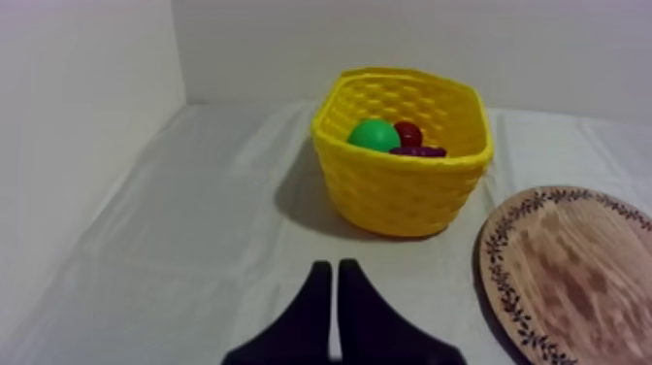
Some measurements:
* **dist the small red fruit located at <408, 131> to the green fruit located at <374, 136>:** 74 mm.
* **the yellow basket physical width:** 169 mm.
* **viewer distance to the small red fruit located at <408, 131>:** 499 mm.
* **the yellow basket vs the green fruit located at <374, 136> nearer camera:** The yellow basket.
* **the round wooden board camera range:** 316 mm.
